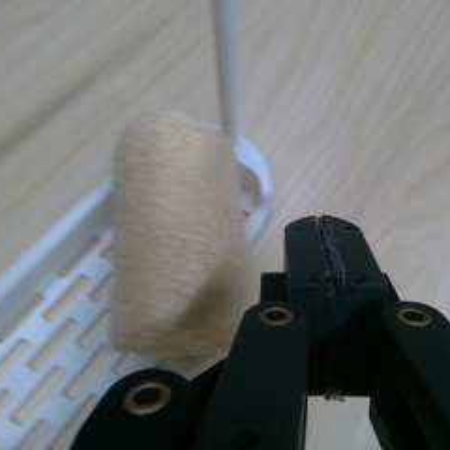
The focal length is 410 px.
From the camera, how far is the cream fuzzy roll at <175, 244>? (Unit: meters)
~0.126 meters.
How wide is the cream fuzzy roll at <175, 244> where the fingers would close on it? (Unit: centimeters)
~4.2 centimeters.
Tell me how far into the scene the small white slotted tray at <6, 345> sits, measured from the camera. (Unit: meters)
~0.155 meters.
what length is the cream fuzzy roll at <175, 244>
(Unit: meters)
~0.081 meters.
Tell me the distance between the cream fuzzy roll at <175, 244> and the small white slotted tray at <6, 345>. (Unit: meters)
~0.088 meters.
